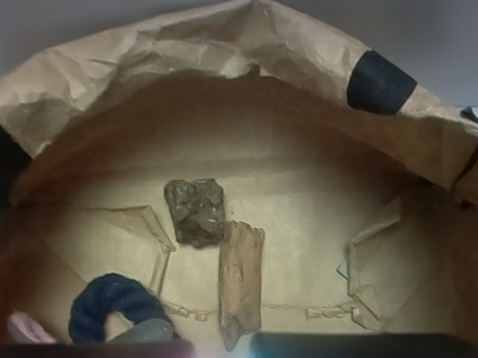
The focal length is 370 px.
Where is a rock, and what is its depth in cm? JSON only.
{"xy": [197, 209], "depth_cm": 20.7}
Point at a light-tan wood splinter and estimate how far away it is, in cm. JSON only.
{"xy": [240, 277], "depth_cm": 20.3}
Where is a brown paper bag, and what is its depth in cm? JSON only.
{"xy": [144, 60], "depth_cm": 12.9}
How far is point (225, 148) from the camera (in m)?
0.206
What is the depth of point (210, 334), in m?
0.200
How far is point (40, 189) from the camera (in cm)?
21.0
